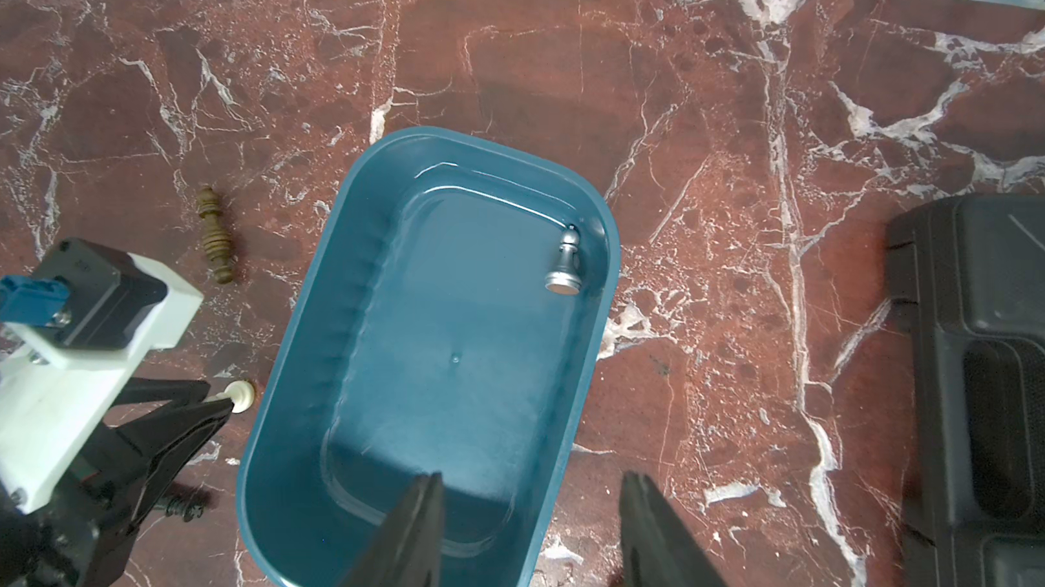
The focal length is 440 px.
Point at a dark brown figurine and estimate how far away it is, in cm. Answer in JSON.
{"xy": [218, 242], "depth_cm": 31.0}
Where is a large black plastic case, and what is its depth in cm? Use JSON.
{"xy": [1023, 282], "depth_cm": 22.1}
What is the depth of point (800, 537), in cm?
27.2
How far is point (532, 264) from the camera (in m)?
0.300
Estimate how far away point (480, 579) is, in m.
0.254
